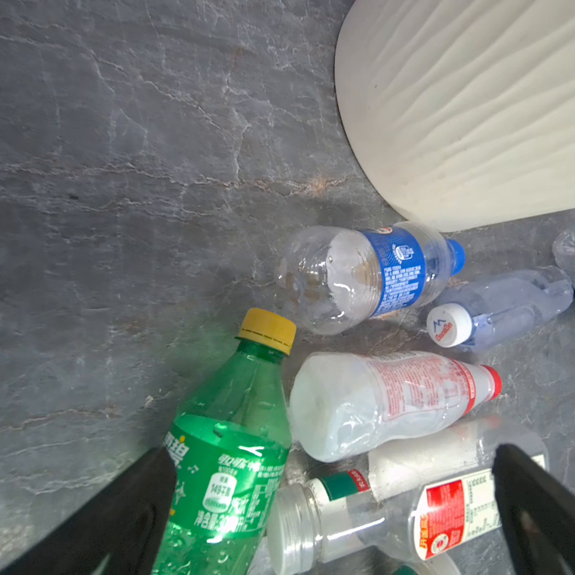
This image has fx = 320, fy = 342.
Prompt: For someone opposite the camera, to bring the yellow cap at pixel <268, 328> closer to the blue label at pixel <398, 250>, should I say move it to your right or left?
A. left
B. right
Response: A

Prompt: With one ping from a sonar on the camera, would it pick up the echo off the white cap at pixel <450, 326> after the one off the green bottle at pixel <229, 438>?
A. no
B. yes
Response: B

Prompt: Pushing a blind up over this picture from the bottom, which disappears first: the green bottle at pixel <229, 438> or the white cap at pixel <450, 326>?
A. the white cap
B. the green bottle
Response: B

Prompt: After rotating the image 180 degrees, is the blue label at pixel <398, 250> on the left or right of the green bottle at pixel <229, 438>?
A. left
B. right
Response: A

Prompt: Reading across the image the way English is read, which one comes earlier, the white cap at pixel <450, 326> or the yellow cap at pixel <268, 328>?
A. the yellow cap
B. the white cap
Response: A

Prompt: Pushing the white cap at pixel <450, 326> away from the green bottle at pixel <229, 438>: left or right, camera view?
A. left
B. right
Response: B

